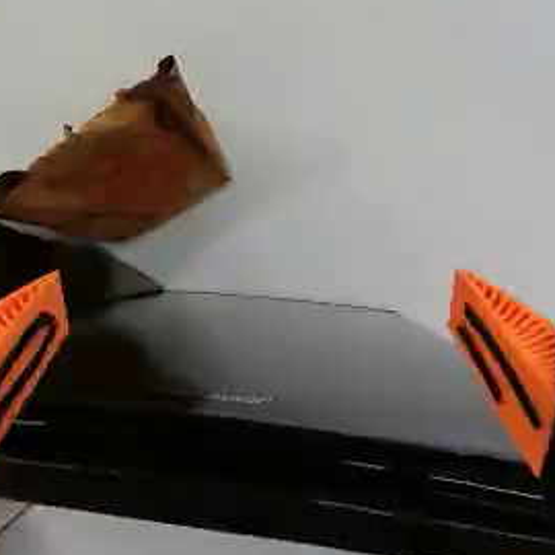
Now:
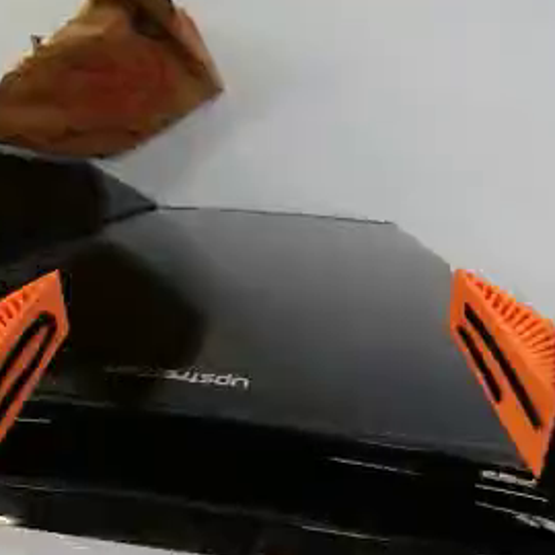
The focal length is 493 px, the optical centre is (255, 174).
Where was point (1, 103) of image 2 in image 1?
[30, 185]
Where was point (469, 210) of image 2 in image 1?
hidden
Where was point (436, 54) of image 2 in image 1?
[429, 152]
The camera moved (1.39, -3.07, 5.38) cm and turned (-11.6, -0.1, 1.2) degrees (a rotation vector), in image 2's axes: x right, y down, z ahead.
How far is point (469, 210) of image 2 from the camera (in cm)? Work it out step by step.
Match in image 1: hidden, so can't triangulate
Depth ≈ 95.3 cm
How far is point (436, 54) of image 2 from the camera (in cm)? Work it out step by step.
Match in image 1: (429, 152)
Lens distortion: small
Corrected for the turn = (429, 152) rotated by (11.6, 0.1, -1.2) degrees = (434, 46)
Disparity in y = 46 - 54 = -8 px, too small to triangulate
Depth ≈ 95.6 cm
